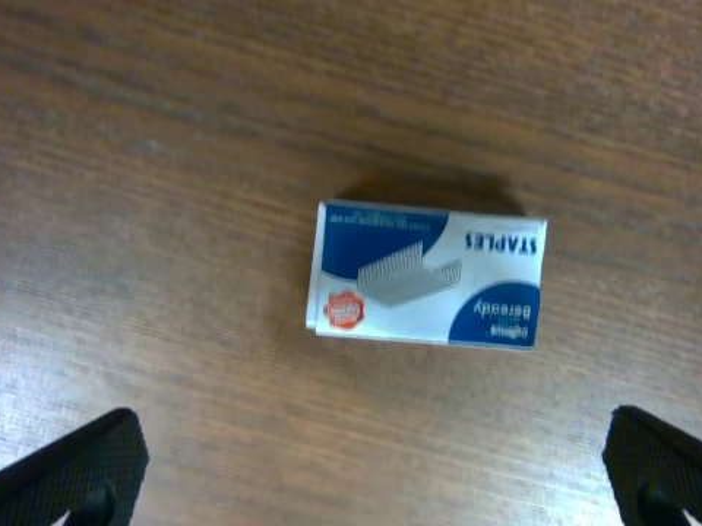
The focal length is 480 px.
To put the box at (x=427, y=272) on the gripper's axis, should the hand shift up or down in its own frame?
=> Move the gripper up.
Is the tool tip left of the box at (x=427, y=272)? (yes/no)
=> yes
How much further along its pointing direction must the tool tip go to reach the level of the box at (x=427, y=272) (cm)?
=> 2.4 centimeters more.
